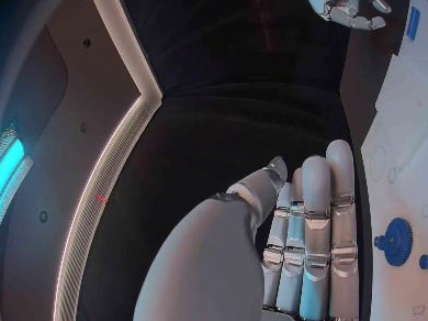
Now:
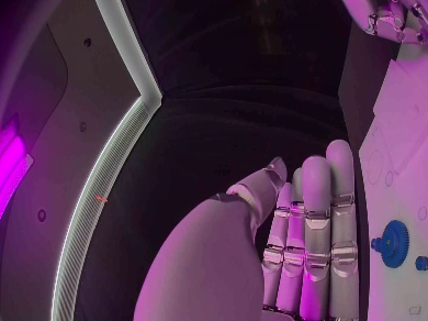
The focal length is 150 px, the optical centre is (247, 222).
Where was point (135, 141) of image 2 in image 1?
[136, 141]
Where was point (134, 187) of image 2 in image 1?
[135, 187]
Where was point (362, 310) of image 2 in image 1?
[364, 310]
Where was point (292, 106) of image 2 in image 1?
[293, 103]
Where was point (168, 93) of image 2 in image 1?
[168, 93]
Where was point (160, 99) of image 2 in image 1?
[161, 98]
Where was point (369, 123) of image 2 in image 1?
[371, 119]
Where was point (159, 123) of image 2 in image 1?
[160, 123]
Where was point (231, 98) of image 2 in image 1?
[231, 96]
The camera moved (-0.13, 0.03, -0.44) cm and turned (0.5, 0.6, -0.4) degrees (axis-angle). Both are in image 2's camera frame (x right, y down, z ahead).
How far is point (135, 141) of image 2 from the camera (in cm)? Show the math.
Same point in image 1: (136, 141)
Lens distortion: too large to triangulate
Depth by eye ≈ 133.3 cm
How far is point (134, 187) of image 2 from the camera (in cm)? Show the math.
Same point in image 1: (135, 187)
Lens distortion: too large to triangulate
Depth by eye ≈ 99.4 cm
